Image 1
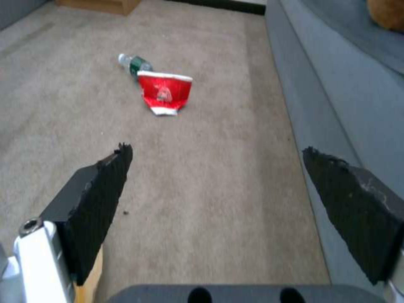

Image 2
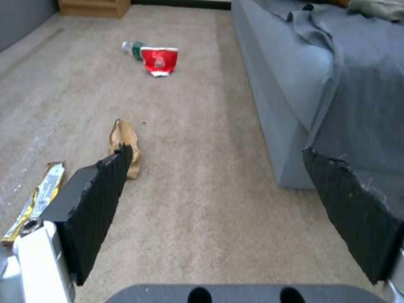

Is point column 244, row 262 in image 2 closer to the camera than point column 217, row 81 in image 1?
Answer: Yes.
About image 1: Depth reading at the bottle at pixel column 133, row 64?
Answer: Around 72.1 cm.
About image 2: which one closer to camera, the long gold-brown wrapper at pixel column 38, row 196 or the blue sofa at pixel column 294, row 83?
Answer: The blue sofa.
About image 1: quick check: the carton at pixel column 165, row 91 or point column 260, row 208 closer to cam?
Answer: Point column 260, row 208.
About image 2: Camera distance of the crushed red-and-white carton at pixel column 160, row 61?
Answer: Around 94.6 cm.
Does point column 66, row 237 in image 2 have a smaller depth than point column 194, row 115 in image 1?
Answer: Yes.
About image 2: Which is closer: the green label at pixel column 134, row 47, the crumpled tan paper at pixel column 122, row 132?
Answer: The crumpled tan paper.
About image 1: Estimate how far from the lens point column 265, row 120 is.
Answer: Around 69.6 cm.
